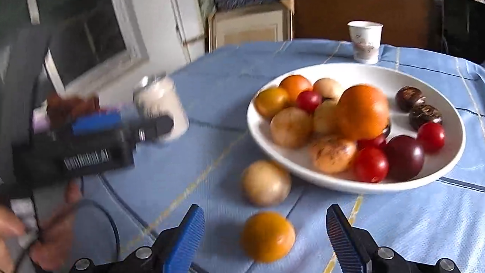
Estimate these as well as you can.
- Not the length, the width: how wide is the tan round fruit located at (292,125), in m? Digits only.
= 0.043
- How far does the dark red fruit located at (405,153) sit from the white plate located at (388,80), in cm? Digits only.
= 19.0
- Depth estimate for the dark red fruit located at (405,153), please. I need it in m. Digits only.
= 0.163
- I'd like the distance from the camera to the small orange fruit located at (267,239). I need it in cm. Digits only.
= 14.4
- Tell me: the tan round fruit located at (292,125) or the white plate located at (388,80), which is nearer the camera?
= tan round fruit
